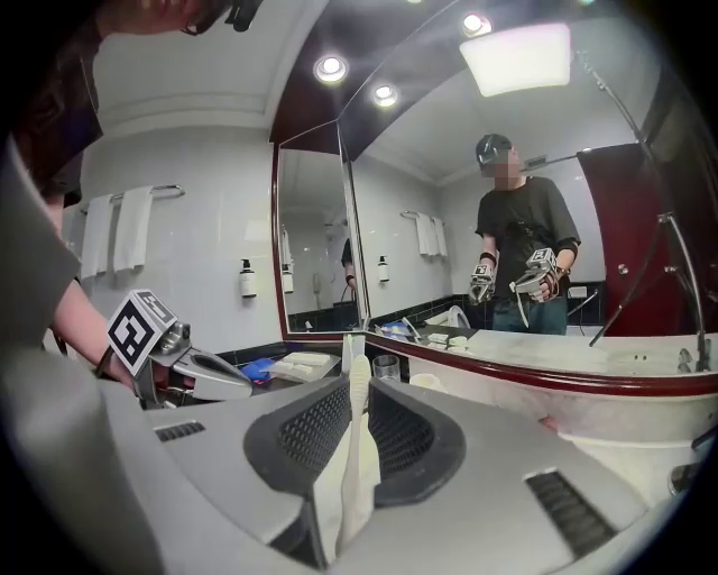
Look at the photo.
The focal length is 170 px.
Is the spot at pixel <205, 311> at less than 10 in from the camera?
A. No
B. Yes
A.
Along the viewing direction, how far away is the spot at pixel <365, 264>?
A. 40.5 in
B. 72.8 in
A.
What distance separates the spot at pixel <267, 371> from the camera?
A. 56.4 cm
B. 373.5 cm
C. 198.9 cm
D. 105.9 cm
A.
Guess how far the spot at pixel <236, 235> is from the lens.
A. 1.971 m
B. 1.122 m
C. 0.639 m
C.
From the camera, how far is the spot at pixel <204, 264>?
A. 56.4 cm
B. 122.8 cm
A.
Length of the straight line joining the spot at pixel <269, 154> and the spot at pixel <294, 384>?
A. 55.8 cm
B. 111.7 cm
B.
